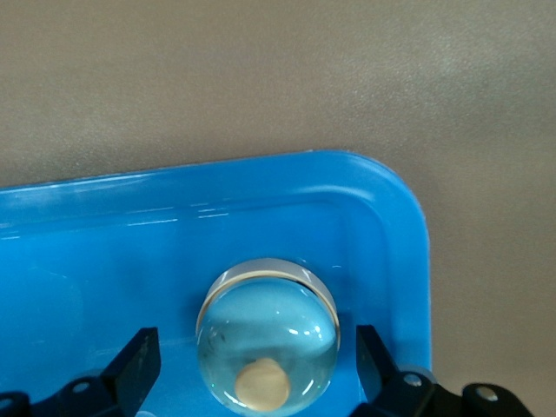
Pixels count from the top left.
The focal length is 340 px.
To set a cup down right next to the blue tray seen at 391,200, which side of the image should it go on, left or right?
right
Scanning the photo from its right edge to its left, does the centre come before or after the blue tray seen at 391,200?
after
